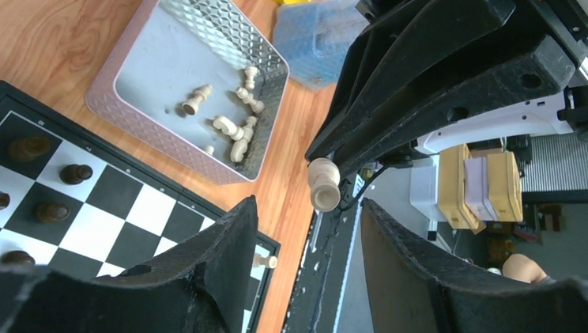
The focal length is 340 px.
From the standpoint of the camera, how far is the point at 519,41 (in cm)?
12.6

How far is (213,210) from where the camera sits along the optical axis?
367mm

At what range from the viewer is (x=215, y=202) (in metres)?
0.40

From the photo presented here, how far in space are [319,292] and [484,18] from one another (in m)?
0.49

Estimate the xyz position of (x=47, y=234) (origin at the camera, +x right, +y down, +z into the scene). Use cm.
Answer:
(-17.7, 4.9, 25.3)

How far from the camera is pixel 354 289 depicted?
60.9 cm

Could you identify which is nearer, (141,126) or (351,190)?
(141,126)

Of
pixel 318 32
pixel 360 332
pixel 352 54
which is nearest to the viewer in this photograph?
pixel 352 54

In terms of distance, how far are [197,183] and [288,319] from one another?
23.6cm

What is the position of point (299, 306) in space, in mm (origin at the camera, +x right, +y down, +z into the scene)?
(8, 201, 493)

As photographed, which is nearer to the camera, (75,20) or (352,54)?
(352,54)

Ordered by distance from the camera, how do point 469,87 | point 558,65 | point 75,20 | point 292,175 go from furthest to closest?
point 292,175 → point 75,20 → point 469,87 → point 558,65

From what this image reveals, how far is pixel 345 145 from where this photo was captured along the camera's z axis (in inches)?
7.45

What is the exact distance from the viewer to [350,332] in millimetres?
586

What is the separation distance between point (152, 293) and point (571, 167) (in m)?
4.96

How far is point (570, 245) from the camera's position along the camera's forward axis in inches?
158.90

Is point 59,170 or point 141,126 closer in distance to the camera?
point 59,170

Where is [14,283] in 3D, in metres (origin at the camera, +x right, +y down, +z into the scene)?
(-0.027, 0.011, 0.035)

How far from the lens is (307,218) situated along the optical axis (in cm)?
52.4

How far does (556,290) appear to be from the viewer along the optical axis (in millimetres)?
34

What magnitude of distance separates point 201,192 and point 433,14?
1.020 ft

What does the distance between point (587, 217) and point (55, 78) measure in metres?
5.38

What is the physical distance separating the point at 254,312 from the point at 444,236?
2.584 ft
